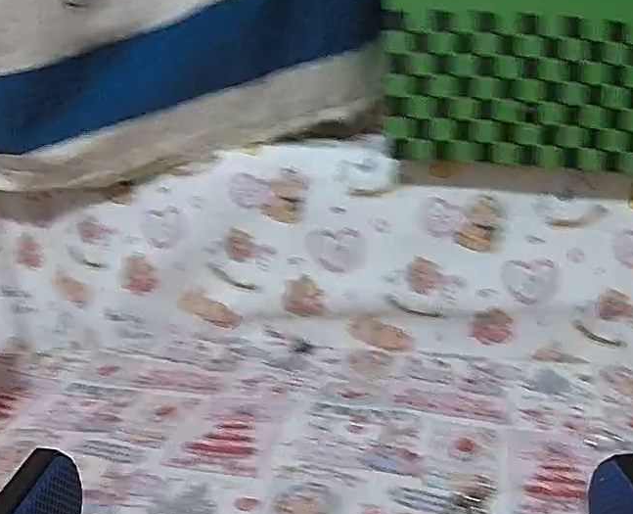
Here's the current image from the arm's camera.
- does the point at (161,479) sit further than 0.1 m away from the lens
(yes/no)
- Yes
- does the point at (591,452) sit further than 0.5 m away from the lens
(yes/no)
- No
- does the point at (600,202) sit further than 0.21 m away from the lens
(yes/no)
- Yes
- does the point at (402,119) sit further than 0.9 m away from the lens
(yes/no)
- No
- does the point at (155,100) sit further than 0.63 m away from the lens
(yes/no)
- No
